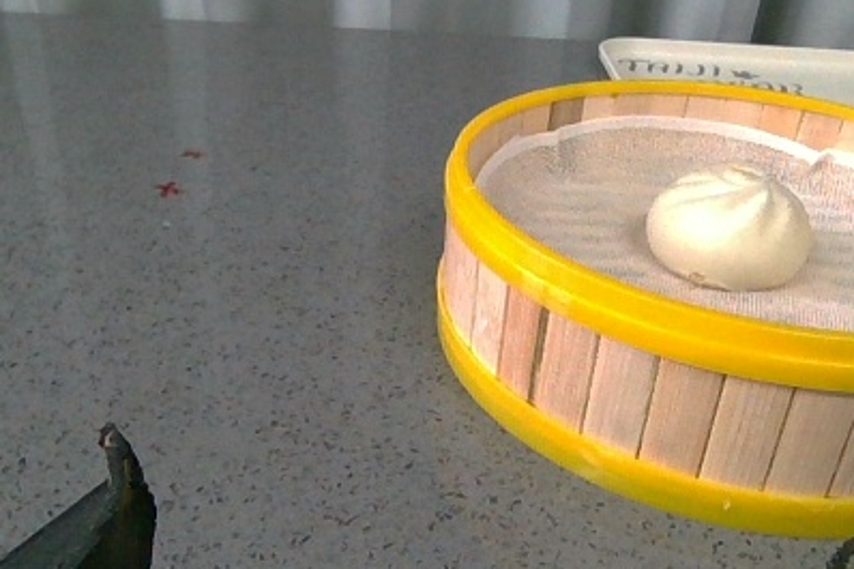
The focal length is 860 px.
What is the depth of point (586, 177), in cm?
38.5
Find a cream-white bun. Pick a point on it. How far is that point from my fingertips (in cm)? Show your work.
Where the fingertips would meet: at (500, 497), depth ≈ 10.2 cm
Cream-white bun: at (730, 228), depth ≈ 29.9 cm
Ahead = object depth - fingertip depth = 29.9 - 10.2 = 19.7 cm
Right of the fingertips ≈ 9.8 cm
Down from the fingertips ≈ -5.2 cm
Straight-line distance = √(ahead² + right² + down²) = √(19.7² + 9.8² + (-5.2)²) = 22.6 cm
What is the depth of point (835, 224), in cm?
36.2
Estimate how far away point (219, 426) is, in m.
0.277
